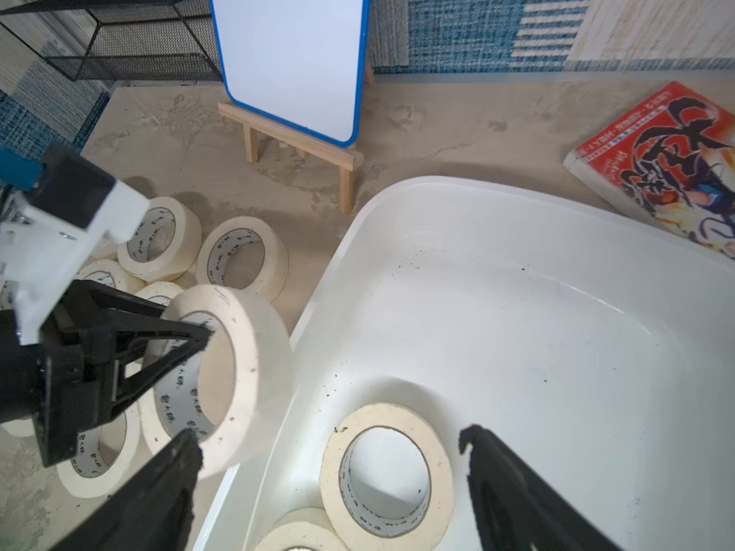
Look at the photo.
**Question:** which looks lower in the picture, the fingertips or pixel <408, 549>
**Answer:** pixel <408, 549>

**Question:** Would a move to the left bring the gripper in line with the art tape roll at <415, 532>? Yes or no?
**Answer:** no

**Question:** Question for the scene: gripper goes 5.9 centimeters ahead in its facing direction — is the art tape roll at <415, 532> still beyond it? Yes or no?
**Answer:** yes

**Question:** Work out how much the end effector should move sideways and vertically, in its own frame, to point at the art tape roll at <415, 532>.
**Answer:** right by 6.7 centimeters / down by 21.2 centimeters

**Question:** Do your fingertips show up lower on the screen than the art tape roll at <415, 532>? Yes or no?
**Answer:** no

